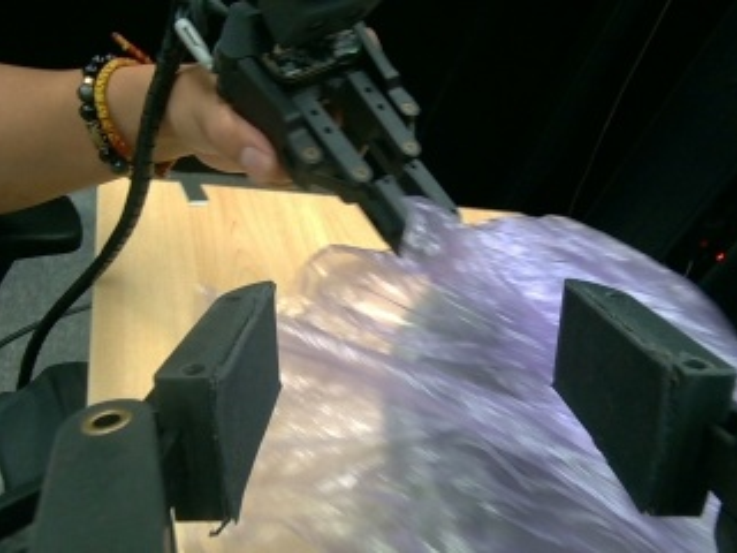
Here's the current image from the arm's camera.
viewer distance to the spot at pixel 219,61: 21.2 cm.
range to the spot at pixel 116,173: 32.3 cm.
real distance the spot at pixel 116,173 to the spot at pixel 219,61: 15.0 cm.
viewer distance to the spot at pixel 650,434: 7.1 cm.
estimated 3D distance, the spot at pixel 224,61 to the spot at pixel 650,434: 20.6 cm.
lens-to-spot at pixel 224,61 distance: 21.0 cm.
